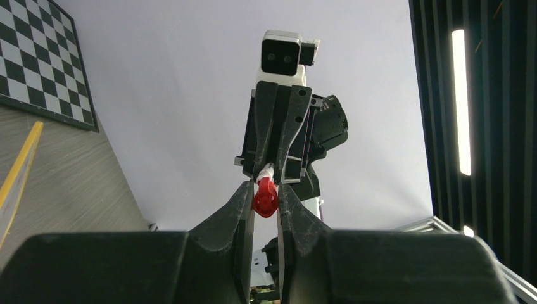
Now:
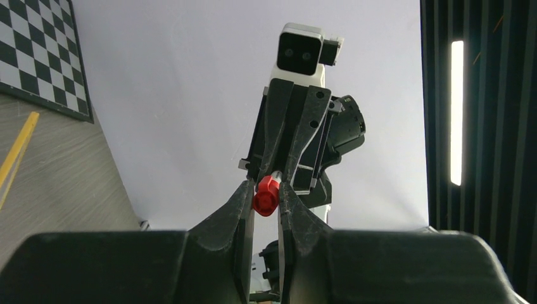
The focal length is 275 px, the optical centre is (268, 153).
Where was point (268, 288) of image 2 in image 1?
[271, 282]
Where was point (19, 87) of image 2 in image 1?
[28, 101]
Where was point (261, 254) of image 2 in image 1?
[263, 250]
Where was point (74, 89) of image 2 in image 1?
[79, 101]
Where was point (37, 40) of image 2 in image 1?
[42, 58]
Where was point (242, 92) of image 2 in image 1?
[238, 94]
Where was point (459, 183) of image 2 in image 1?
[469, 173]
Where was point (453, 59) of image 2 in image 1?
[454, 49]
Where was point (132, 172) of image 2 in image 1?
[138, 177]
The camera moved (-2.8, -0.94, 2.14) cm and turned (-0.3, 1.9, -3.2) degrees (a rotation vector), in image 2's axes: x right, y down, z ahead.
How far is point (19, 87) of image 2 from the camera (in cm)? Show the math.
Match in image 1: (28, 101)
Lens distortion: small
Without the rotation = (28, 101) rotated by (0.3, -1.9, 3.2) degrees = (15, 84)
Shift in x = 15 - 19 = -4 px, too small to triangulate
Estimated depth ≈ 43.8 cm
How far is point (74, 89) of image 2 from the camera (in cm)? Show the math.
Match in image 1: (79, 101)
Lens distortion: small
Without the rotation = (79, 101) rotated by (0.3, -1.9, 3.2) degrees = (68, 87)
Shift in x = 68 - 74 = -6 px, too small to triangulate
Estimated depth ≈ 58.3 cm
